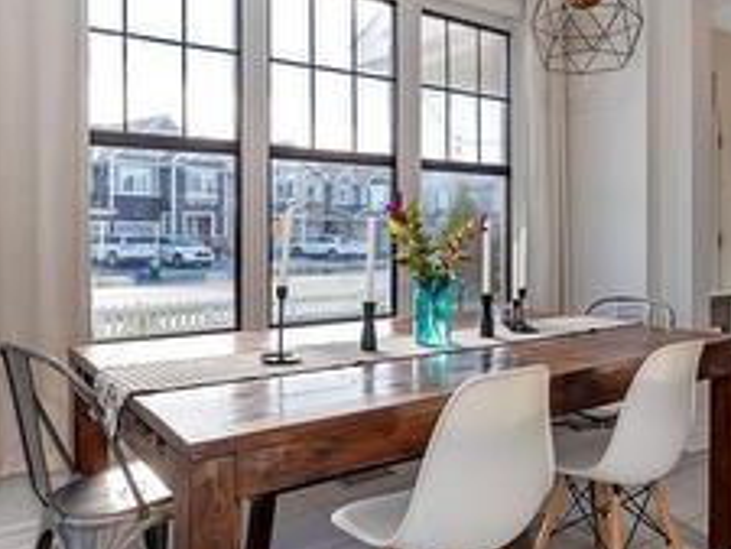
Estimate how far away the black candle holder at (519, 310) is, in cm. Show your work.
Endpoints: (519, 287), (533, 334)
True size ≈ 19.6 cm
Apparent size = √((533 - 519)² + (334 - 287)²) = 49 px
Focal length ≈ 670 px
Distance = focal length × true size / apparent size = 670 × 19.6 / 49 = 268.0 cm
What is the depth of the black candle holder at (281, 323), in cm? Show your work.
Endpoints: (276, 284), (290, 365)
True size ≈ 25.5 cm
Apparent size = √((290 - 276)² + (365 - 284)²) = 82 px
Distance = focal length × true size / apparent size = 670 × 25.5 / 82 = 208.4 cm
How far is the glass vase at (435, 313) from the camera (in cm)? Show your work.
Endpoints: (436, 278), (432, 347)
True size ≈ 24.2 cm
Apparent size = √((436 - 432)² + (347 - 278)²) = 69 px
Distance = focal length × true size / apparent size = 670 × 24.2 / 69 = 235.0 cm
